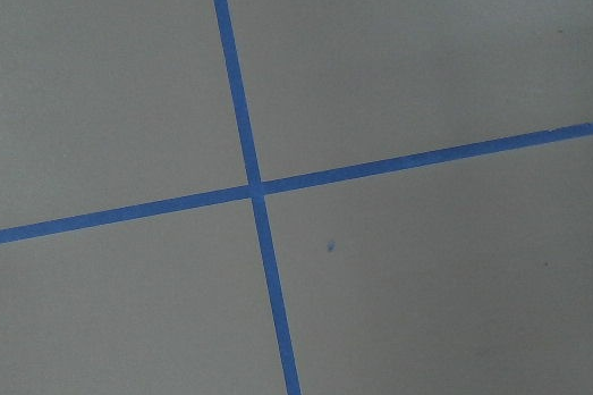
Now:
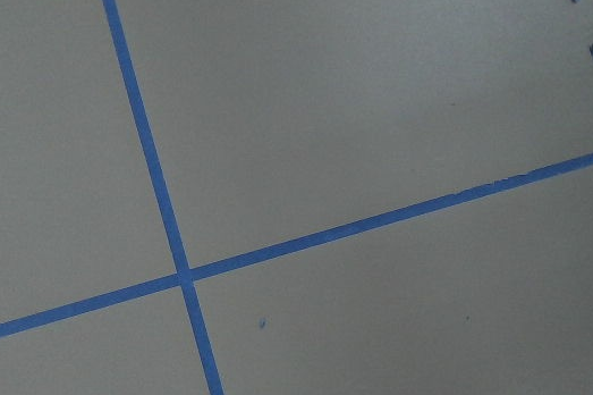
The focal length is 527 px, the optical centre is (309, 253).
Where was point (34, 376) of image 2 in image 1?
[100, 272]
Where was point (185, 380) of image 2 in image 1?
[248, 294]
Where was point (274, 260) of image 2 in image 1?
[350, 182]
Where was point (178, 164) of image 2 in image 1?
[259, 69]
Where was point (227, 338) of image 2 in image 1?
[293, 257]
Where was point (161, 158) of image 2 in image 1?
[242, 61]
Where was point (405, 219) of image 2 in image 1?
[492, 152]
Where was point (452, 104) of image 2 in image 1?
[560, 32]
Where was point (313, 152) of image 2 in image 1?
[402, 70]
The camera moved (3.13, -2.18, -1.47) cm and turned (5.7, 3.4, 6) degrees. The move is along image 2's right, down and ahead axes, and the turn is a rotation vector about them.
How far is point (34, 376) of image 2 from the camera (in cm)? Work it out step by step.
Same point in image 1: (100, 272)
Lens distortion: small
Corrected for the turn = (100, 272) rotated by (-5.7, -3.4, -6) degrees = (66, 350)
Disparity in x = 66 - 34 = 32 px
Pixels from centre = 66 - 309 = -243 px
Depth = (focal length * move right - pixels from centre * move ahead) / disparity = (527 * 3.13 - (-243) * (-1.47)) / 32 = (1649.51 - 357.21) / 32 = 1292.3 / 32 = 40.4 cm
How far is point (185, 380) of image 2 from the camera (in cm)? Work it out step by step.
Same point in image 1: (248, 294)
Lens distortion: small
Corrected for the turn = (248, 294) rotated by (-5.7, -3.4, -6) degrees = (223, 356)
Disparity in x = 223 - 185 = 38 px
Pixels from centre = 223 - 309 = -86 px
Depth = (focal length * move right - pixels from centre * move ahead) / disparity = (527 * 3.13 - (-86) * (-1.47)) / 38 = (1649.51 - 126.42) / 38 = 1523.09 / 38 = 40.1 cm
